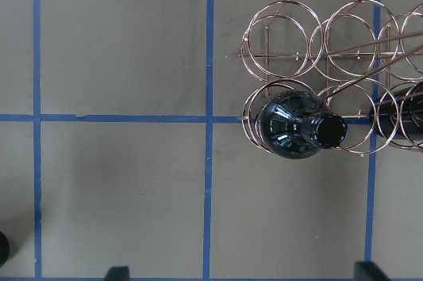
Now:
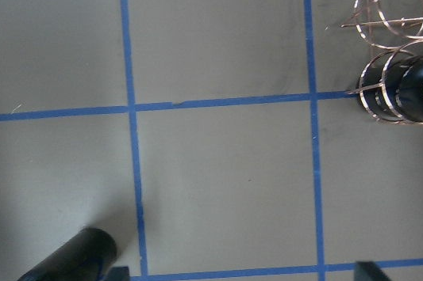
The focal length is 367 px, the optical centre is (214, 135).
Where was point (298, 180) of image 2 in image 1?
[190, 196]
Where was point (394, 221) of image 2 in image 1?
[277, 242]
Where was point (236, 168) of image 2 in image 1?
[132, 181]
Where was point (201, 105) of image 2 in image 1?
[103, 119]
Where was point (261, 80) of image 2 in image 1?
[161, 100]
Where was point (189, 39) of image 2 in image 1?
[95, 57]
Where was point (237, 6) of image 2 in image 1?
[143, 29]
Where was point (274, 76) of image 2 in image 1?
[174, 98]
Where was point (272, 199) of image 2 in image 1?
[165, 213]
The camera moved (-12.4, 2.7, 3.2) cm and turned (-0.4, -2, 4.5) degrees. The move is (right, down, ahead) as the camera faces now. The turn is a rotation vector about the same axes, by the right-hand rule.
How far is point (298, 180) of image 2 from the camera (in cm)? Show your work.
Same point in image 1: (190, 196)
Lens distortion: small
Without the rotation = (190, 196) rotated by (0.4, 2, -4.5) degrees = (208, 194)
Shift in x = 208 - 298 = -90 px
Pixels from centre = 208 - 214 = -6 px
Depth = (focal length × move right - pixels from centre × move ahead) / shift = (367 × (-12.4) - (-6) × 3.2) / (-90) = (-4550.8 - (-19.2)) / (-90) = -4531.6 / (-90) = 50.4 cm
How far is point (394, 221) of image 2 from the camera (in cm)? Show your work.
Same point in image 1: (277, 242)
Lens distortion: small
Without the rotation = (277, 242) rotated by (0.4, 2, -4.5) degrees = (298, 234)
Shift in x = 298 - 394 = -96 px
Pixels from centre = 298 - 214 = 84 px
Depth = (focal length × move right - pixels from centre × move ahead) / shift = (367 × (-12.4) - 84 × 3.2) / (-96) = (-4550.8 - 268.8) / (-96) = -4819.6 / (-96) = 50.2 cm
